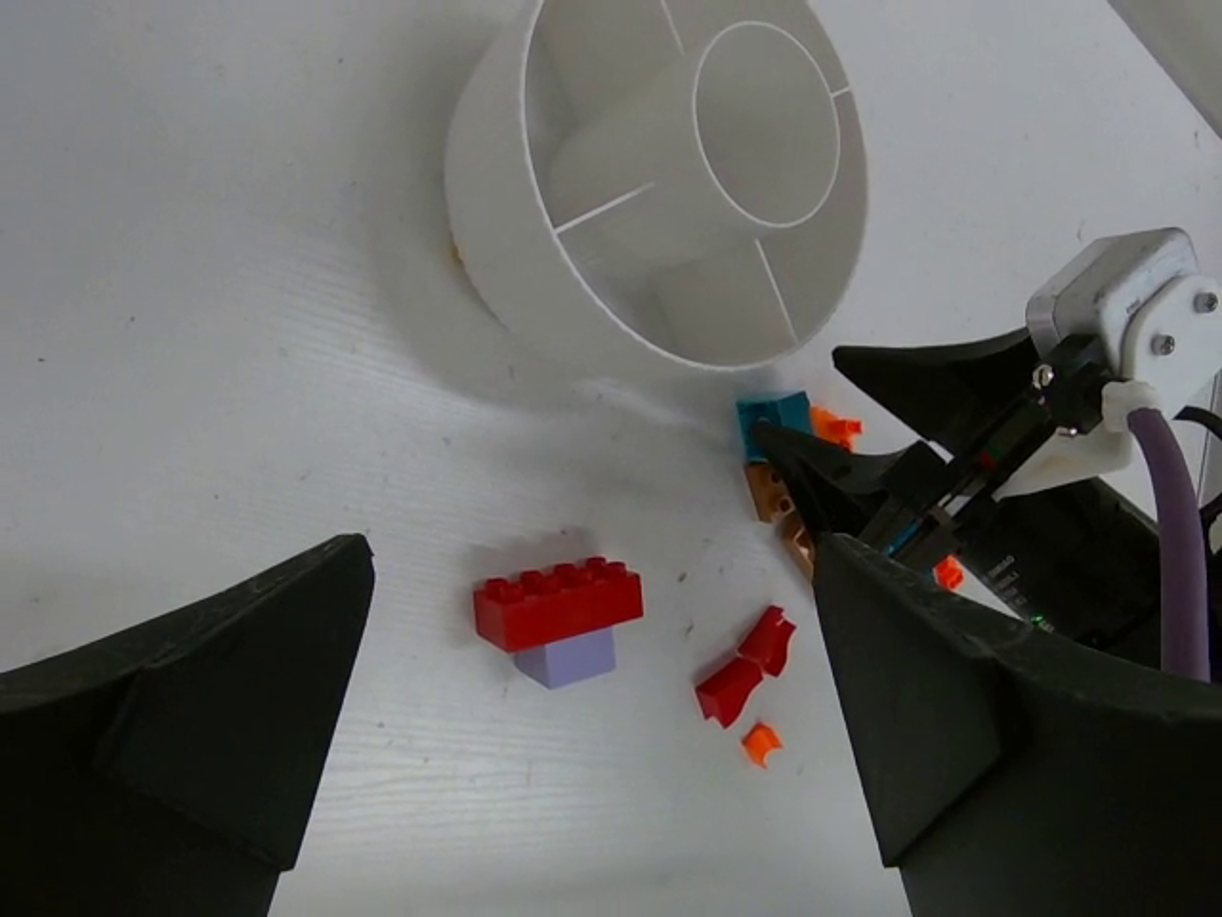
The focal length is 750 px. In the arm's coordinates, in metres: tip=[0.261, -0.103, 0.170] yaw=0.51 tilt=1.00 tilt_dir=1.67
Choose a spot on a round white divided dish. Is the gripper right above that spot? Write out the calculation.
Round white divided dish: at (655, 161)
Spot straight below the gripper: (377, 511)
Gap right in the picture ≈ 0.060 m
Gap up in the picture ≈ 0.111 m
Picture right, in the arm's axes = (cos(yaw), sin(yaw)) = (cos(0.51), sin(0.51)) = (0.873, 0.488)
Picture up, in the arm's axes = (-sin(yaw), cos(yaw)) = (-0.488, 0.873)
Move = gap right * picture right + gap up * picture up = 0.060 * (0.873, 0.488) + 0.111 * (-0.488, 0.873) = (-0.002, 0.126) m
Goal = tip + move = (0.261, -0.103) + (-0.002, 0.126) = (0.259, 0.023) m
Length of the move = sqrt((-0.002)^2 + 0.126^2) = 0.126 m
Lined up (within 0.02 m)? 0.126 >= 0.02, so no
